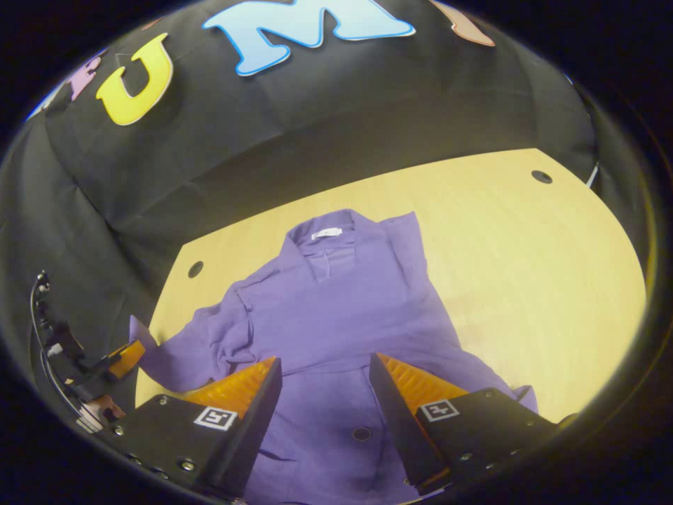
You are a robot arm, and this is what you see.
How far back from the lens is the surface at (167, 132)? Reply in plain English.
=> Looks like 13.8 inches.
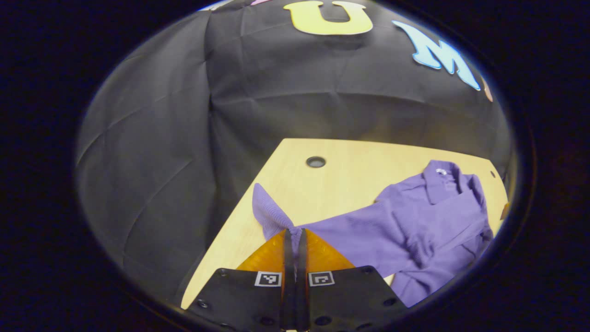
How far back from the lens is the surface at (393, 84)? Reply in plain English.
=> Looks like 13.1 inches.
